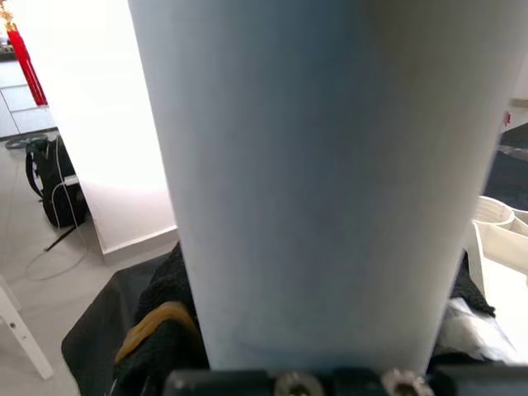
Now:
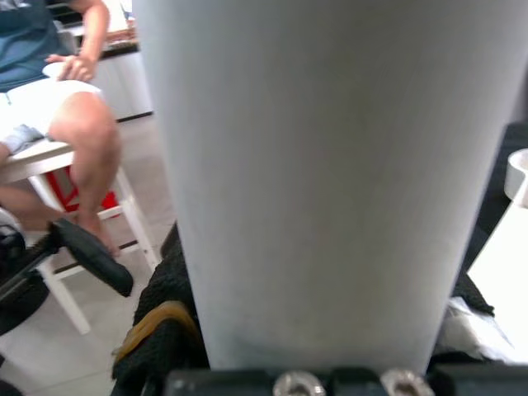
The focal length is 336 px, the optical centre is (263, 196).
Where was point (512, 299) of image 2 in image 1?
out of view
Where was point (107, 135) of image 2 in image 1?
out of view
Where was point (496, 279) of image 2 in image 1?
out of view
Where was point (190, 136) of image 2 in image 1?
moved
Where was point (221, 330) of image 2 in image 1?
moved
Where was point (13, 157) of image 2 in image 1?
out of view
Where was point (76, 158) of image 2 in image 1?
out of view
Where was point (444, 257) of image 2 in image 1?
on the gripper
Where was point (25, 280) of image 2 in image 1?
out of view
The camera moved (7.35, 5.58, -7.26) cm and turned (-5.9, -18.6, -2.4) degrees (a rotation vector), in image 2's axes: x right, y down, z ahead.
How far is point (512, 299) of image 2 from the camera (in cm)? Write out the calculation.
Same point in image 1: out of view, so can't triangulate
Depth ~ 20.0 cm
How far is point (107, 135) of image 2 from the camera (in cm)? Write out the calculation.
Same point in image 1: out of view, so can't triangulate
Depth ~ 85.3 cm
